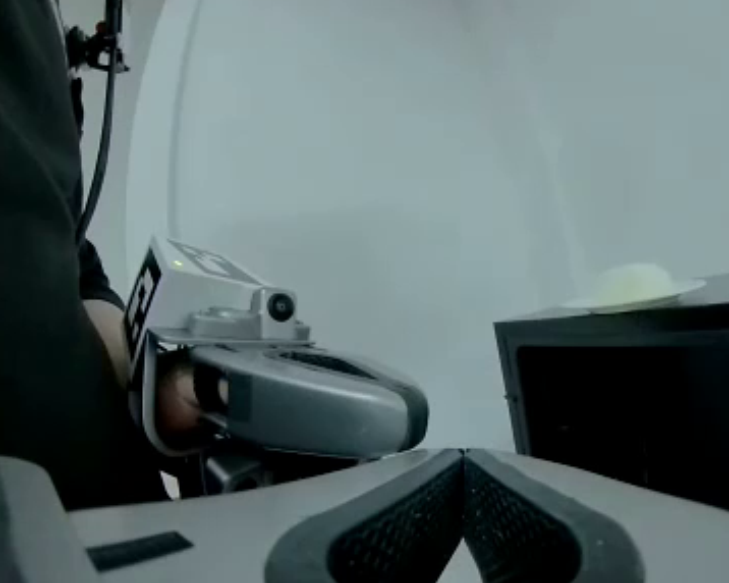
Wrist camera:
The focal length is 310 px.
<question>Between the point at (493,500) and the point at (493,251), which is further from where the shot was taken?
Options: the point at (493,251) | the point at (493,500)</question>
<answer>the point at (493,251)</answer>
<question>How big is the depth gap between the point at (573,43) and the point at (536,486)?
Options: 2370mm | 1164mm | 572mm</question>
<answer>572mm</answer>
<question>Tell me how far into the scene the point at (296,498) sits, measured from the camera.
Options: 287mm | 146mm | 74mm</question>
<answer>74mm</answer>
<question>what's the real distance the point at (493,251) to the point at (493,500)
Options: 812mm | 156mm | 469mm | 271mm</question>
<answer>812mm</answer>
<question>Tell me the distance from the camera to the point at (430,386).
Options: 702mm | 480mm | 328mm</question>
<answer>702mm</answer>
